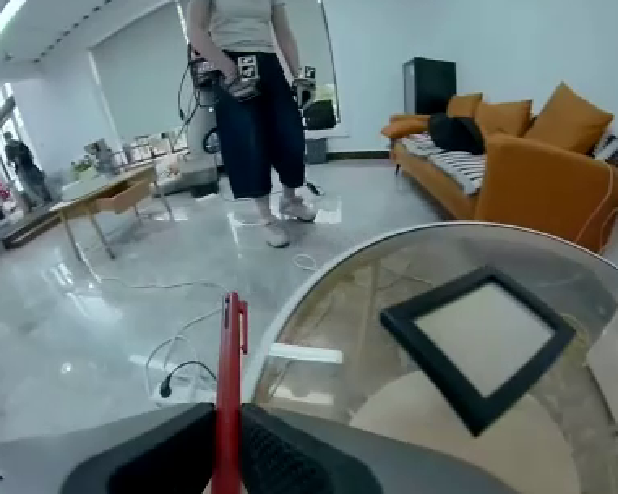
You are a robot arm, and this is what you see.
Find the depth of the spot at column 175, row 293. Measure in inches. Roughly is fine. 36
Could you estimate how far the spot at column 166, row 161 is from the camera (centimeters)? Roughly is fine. 287
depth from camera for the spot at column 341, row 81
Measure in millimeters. 2676
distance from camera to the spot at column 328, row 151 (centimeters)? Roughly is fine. 303
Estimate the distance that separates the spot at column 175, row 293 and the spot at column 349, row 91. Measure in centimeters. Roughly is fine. 286
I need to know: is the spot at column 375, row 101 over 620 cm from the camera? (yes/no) no
